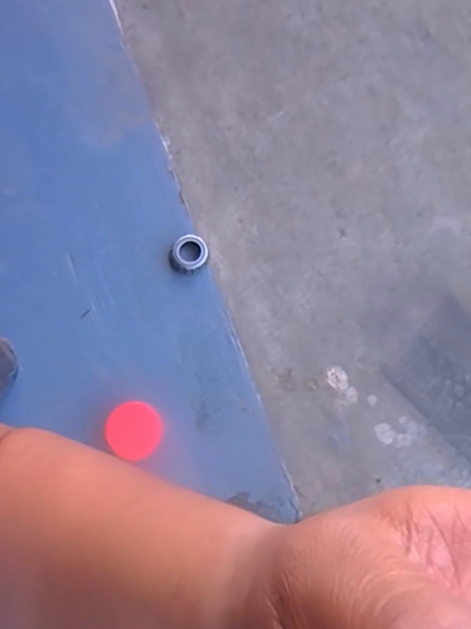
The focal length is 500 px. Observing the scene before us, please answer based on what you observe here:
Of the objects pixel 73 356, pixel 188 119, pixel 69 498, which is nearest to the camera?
pixel 69 498

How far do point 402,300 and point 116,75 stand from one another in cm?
55.0

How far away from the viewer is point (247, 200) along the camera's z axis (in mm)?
722

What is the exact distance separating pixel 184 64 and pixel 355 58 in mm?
277

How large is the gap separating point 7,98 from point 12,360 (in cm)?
41.9

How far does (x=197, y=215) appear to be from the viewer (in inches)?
27.82

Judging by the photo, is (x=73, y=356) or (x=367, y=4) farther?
(x=367, y=4)

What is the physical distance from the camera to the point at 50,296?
65.8cm

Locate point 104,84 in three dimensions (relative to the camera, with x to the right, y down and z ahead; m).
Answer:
(-0.207, -0.367, 0.741)

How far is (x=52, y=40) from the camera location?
74.7 centimetres

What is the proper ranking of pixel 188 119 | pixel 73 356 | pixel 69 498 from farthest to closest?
pixel 188 119
pixel 73 356
pixel 69 498

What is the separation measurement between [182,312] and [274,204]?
20.9 centimetres

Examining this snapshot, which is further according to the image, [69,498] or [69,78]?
[69,78]

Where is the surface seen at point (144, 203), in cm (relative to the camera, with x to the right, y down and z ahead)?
(-13.3, -16.3, 70.2)

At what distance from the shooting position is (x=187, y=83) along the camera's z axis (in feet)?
2.452

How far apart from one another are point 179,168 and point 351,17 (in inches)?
15.72

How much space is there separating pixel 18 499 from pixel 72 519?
44 mm

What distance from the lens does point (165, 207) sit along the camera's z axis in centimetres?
70.1

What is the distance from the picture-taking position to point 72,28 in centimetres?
75.3

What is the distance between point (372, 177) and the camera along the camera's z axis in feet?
2.454

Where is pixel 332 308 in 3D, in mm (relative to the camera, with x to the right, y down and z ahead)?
(131, -13, 706)

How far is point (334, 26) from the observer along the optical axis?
799 mm

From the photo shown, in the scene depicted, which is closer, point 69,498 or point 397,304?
point 69,498
